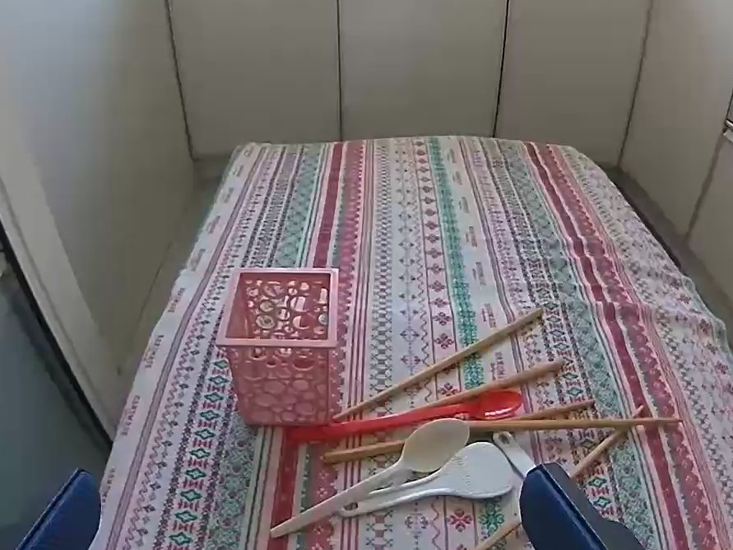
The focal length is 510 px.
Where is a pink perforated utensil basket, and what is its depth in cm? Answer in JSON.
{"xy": [279, 319], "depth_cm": 40.1}
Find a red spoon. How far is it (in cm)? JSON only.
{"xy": [494, 404], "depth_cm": 39.3}
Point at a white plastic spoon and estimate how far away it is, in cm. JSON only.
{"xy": [434, 441], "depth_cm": 36.6}
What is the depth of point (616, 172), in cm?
123.8
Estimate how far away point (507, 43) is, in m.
1.030
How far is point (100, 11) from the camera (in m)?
0.702
